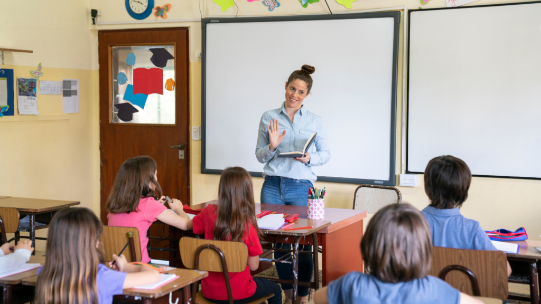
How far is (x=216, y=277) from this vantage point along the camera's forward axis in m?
2.14

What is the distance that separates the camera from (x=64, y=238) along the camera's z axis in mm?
1532

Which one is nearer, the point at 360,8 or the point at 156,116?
the point at 360,8

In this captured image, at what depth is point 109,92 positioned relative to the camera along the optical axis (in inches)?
183

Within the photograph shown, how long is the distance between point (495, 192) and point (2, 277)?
3.20 meters

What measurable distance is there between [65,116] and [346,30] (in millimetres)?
2696

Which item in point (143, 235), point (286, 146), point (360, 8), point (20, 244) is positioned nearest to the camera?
point (20, 244)

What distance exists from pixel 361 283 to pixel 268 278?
4.82 ft

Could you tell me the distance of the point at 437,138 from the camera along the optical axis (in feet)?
11.8

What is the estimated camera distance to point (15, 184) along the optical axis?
3.93 m

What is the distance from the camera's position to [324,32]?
12.7 ft

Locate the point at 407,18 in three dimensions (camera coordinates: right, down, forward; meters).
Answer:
(1.06, -1.04, 3.62)

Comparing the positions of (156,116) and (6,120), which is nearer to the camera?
(6,120)

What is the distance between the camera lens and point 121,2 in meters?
4.50

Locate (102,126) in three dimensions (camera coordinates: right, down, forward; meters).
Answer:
(-1.70, -0.26, 4.73)

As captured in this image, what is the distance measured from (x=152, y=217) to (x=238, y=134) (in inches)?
74.6

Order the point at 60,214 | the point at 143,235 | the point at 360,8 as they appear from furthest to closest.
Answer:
the point at 360,8, the point at 143,235, the point at 60,214

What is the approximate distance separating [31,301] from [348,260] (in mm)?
1659

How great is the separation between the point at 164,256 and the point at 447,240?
2301 millimetres

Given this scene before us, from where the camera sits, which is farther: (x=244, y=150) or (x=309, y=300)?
(x=244, y=150)

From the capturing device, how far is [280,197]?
293 cm

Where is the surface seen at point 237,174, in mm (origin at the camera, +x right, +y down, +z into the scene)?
(-152, 106, 2150)

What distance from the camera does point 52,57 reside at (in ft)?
13.8
